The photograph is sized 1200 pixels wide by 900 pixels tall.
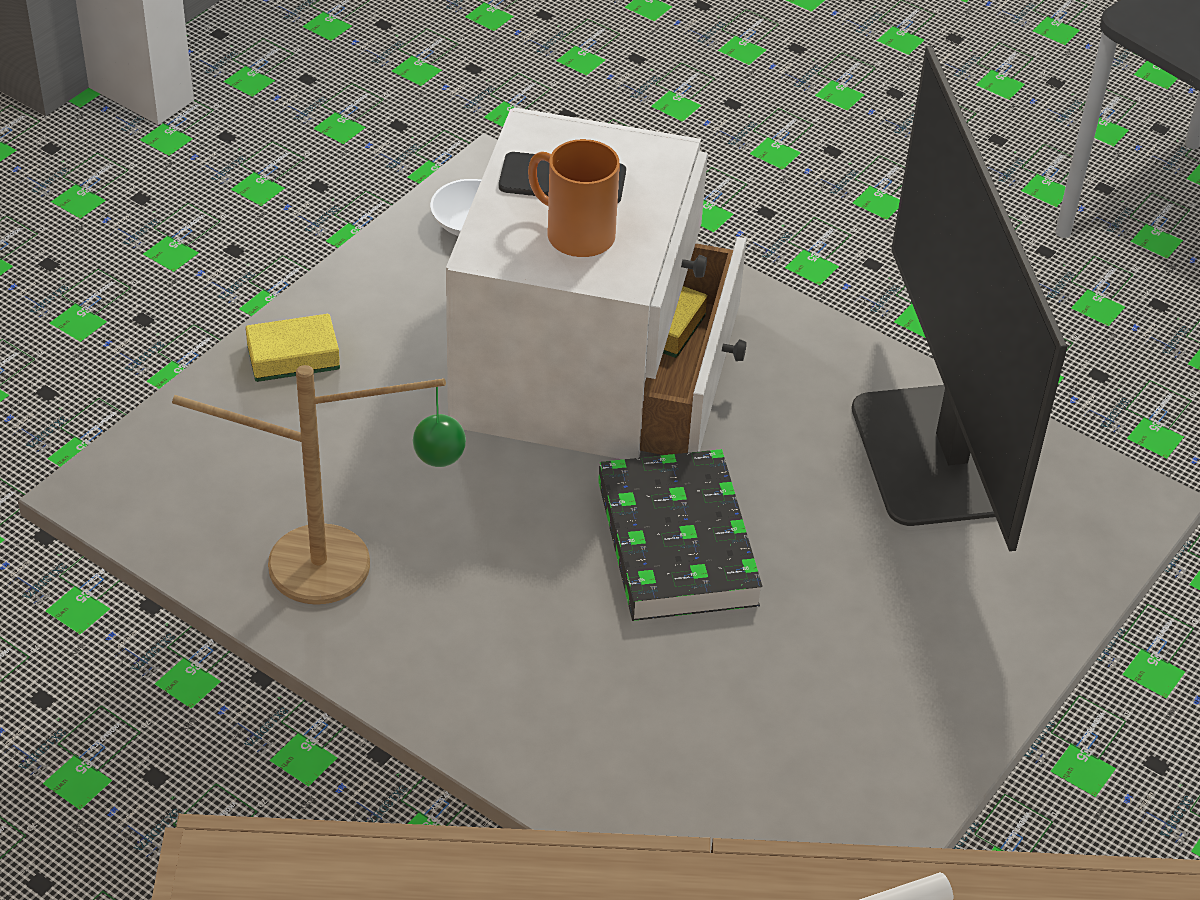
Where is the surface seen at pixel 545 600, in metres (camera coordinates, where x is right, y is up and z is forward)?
(-0.062, -0.172, 2.651)

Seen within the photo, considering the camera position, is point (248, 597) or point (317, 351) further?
point (317, 351)

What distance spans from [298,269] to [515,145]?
4.048ft

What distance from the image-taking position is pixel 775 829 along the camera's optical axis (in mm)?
2446

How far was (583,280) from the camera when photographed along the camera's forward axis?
2.648m

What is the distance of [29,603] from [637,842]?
72.50 inches

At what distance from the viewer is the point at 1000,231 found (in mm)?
2500

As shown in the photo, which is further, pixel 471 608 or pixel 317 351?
pixel 317 351

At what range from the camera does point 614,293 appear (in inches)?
103.73

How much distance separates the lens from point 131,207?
4.068 metres

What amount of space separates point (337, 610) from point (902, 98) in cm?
211.3

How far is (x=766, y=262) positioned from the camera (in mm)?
4030

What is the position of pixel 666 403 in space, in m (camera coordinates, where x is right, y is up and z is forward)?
(0.078, 0.055, 2.744)

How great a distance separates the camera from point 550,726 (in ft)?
8.295

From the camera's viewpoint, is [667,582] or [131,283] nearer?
[667,582]

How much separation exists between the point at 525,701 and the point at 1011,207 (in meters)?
1.937

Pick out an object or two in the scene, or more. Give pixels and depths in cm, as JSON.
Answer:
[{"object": "monitor", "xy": [967, 337], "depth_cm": 265.1}, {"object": "mug", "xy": [580, 196], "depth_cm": 261.0}]

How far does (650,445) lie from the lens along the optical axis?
9.188 ft
